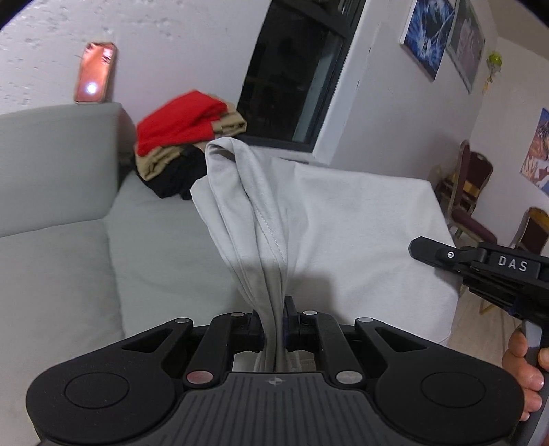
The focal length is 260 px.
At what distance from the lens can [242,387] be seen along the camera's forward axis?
0.184ft

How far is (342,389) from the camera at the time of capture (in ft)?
0.185

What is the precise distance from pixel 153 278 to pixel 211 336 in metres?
0.271

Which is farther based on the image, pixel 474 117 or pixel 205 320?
pixel 474 117

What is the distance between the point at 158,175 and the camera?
1.352ft

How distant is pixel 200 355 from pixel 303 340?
0.140ft

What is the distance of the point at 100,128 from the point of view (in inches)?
15.00

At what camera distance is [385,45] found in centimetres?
81.6

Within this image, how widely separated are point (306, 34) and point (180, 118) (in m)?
0.673

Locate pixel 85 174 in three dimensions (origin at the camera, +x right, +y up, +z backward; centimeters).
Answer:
(-38.6, 13.9, -38.4)

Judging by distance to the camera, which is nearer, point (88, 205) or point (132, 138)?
point (88, 205)

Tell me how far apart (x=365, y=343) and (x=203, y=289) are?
0.244 m

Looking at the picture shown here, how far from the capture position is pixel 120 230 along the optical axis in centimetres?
38.3

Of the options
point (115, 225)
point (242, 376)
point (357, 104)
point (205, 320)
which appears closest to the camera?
point (242, 376)

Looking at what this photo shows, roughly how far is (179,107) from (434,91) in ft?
5.415

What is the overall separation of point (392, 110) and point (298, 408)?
55.95 inches

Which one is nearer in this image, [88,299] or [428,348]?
[428,348]

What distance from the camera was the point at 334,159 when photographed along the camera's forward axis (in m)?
1.077

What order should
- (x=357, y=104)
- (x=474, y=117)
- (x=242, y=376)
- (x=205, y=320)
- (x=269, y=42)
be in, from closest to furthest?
(x=242, y=376), (x=205, y=320), (x=269, y=42), (x=357, y=104), (x=474, y=117)

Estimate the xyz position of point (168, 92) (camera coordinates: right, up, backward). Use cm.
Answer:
(-27.7, 38.2, -51.2)

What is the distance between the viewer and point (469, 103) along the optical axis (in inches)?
66.50

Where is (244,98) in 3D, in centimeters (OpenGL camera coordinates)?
(-10.8, 46.0, -70.8)

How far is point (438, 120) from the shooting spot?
1.470m
